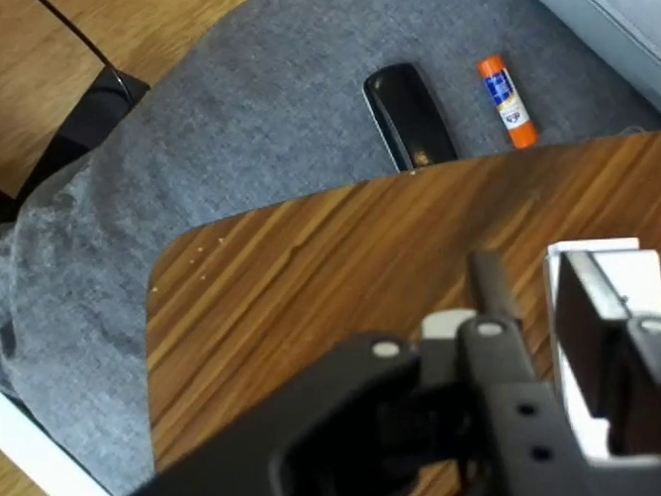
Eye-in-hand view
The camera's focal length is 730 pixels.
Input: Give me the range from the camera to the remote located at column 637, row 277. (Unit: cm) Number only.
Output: 26.5
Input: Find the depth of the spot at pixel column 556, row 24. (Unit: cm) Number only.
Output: 80.7
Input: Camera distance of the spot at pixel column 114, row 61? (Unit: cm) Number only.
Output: 132.4
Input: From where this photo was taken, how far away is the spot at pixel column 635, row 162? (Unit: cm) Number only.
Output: 29.0
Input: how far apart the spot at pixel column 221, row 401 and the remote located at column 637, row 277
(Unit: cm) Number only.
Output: 16.1
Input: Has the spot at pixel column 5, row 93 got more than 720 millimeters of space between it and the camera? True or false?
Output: true
